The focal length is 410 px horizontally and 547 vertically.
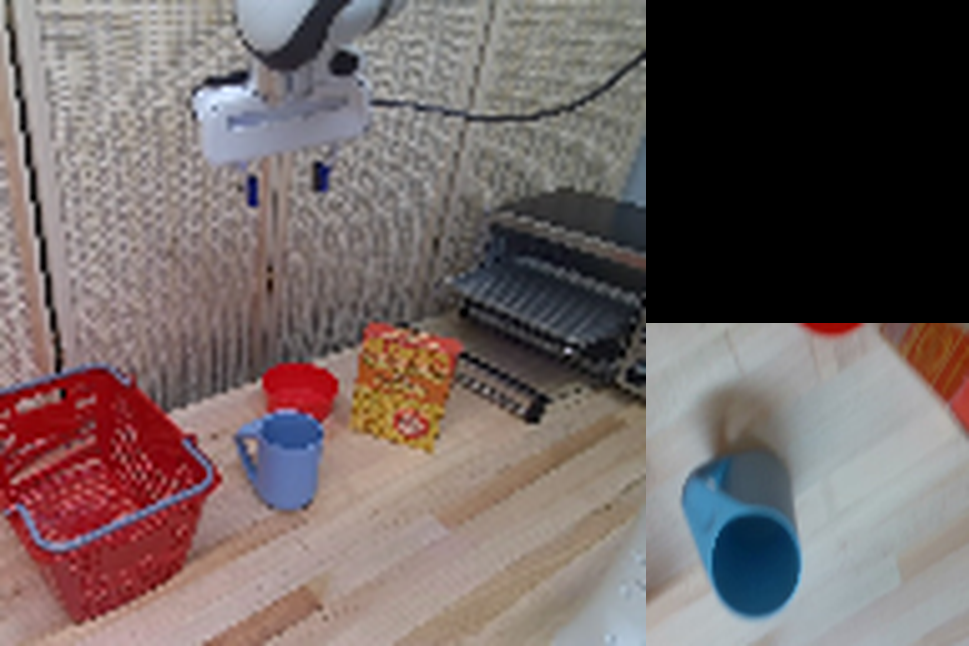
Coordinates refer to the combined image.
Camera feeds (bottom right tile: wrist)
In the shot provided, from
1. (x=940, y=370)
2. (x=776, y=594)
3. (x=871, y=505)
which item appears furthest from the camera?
(x=871, y=505)

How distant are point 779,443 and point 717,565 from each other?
11.3cm

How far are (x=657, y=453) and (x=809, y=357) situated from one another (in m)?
0.162

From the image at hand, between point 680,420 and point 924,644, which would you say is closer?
point 680,420

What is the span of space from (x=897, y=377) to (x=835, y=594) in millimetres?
206

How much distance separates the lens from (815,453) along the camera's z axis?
16.92 inches

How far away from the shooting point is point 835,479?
0.443 metres

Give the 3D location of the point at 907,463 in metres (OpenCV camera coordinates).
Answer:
(0.112, -0.018, 0.447)

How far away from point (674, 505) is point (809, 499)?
0.455 feet

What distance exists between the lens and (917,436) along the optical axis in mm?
439

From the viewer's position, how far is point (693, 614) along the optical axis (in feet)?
1.540

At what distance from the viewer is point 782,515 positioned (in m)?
0.328

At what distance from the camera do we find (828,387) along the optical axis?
40.8cm

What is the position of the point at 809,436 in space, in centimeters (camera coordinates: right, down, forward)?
(0.2, -3.7, 42.2)

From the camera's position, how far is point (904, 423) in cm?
43.2

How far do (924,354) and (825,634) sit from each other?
0.298 metres

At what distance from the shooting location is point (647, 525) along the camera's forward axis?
42.4cm

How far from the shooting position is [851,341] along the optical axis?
396 millimetres

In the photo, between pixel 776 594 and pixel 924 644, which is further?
pixel 924 644

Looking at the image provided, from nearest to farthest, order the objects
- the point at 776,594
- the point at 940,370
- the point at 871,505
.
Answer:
the point at 940,370
the point at 776,594
the point at 871,505

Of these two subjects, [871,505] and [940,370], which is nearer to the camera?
[940,370]

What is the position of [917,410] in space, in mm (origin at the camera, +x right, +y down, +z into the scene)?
(118, -59, 429)

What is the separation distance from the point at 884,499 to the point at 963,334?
0.202 meters
